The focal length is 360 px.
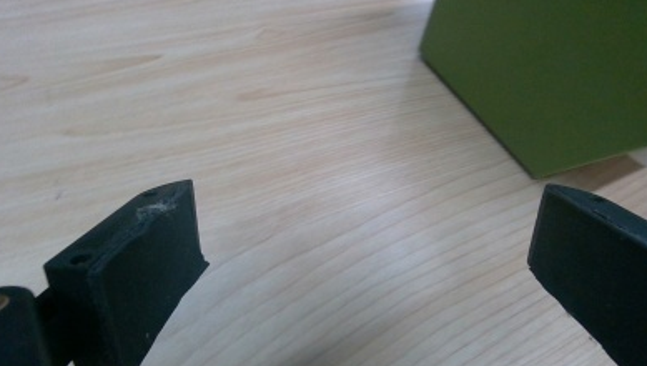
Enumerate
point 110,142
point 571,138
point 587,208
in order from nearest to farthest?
point 587,208, point 571,138, point 110,142

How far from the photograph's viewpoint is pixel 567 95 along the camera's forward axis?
0.539 feet

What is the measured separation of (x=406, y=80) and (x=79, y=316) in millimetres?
223

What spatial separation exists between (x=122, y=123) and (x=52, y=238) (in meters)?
0.070

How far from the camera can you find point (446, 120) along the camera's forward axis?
0.220 m

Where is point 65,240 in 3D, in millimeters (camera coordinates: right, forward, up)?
(-111, 156, -25)

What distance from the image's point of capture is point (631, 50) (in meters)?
0.137

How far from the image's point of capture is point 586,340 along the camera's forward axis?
14.7 centimetres

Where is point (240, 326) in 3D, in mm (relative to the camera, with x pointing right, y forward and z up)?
(-32, 141, -56)

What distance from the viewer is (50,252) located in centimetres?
15.2

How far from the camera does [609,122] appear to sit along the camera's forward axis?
15.1 centimetres

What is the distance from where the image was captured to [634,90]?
140mm

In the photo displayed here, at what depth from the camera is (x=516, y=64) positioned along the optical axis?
184mm

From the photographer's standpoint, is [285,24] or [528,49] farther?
[285,24]

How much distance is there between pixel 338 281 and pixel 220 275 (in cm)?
5.0

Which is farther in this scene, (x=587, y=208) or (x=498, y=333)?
(x=498, y=333)

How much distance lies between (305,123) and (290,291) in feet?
0.322

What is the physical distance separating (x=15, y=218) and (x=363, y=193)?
15.7 centimetres

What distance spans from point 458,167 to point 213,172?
0.131 m

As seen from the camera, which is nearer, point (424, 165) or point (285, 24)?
point (424, 165)

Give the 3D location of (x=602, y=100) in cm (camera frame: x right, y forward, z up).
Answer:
(12.0, 15.1, 3.5)

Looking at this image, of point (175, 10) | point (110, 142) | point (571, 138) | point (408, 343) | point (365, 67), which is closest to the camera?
point (408, 343)

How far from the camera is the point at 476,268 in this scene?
0.163m
